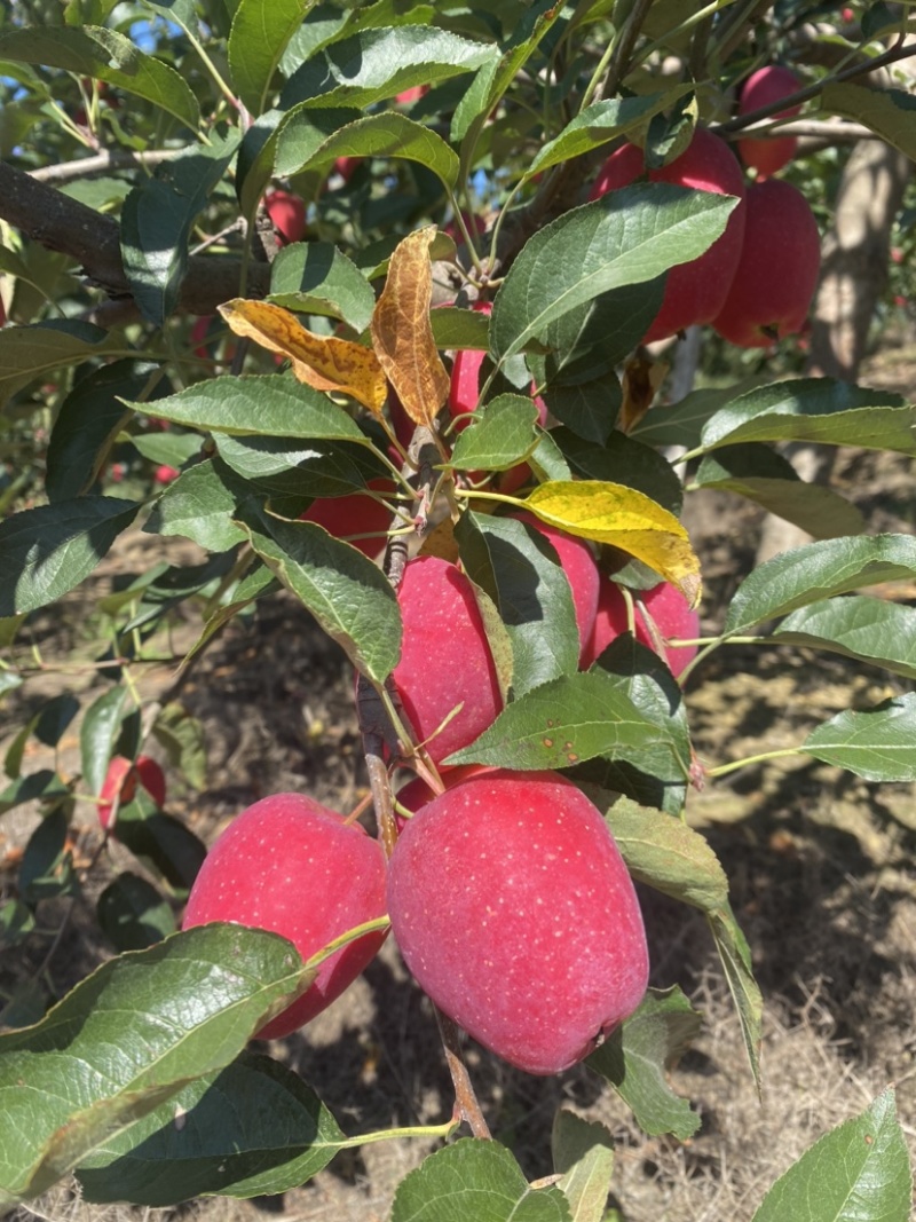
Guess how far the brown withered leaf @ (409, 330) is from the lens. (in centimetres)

Estimated at 36.7 centimetres.

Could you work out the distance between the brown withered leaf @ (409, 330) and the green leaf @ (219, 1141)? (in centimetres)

Roughly 24.5 centimetres.

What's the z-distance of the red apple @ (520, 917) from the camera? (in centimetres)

Close to 34.5 centimetres.

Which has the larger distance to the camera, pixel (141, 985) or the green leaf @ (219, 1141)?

The more distant is the green leaf @ (219, 1141).

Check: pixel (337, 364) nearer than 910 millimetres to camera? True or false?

true

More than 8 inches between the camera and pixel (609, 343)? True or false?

true

